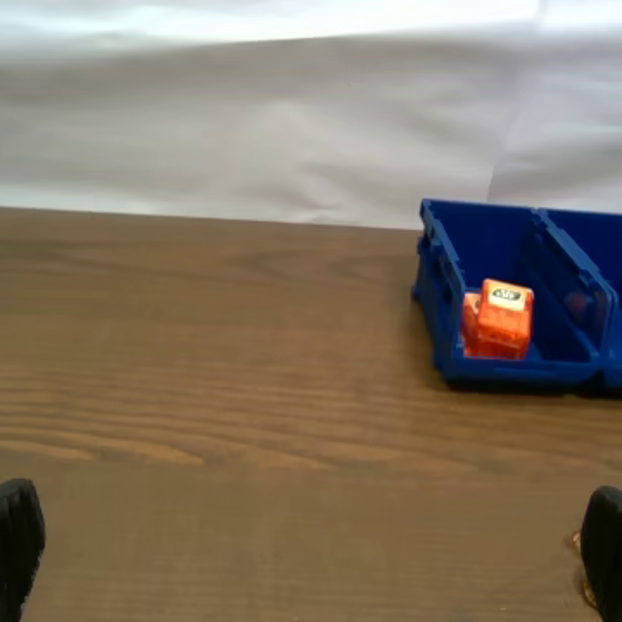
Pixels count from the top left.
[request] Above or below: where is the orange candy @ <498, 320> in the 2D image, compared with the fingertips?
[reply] In the 2D image, the orange candy @ <498, 320> is above the fingertips.
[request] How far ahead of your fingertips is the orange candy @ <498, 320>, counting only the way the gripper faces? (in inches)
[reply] Looks like 11.2 in.
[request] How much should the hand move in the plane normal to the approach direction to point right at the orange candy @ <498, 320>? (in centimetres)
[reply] It's 12.0 cm to the right and 10.6 cm down in the gripper's frame.
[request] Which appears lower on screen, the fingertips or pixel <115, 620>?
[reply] Pixel <115, 620> is lower in the frame.
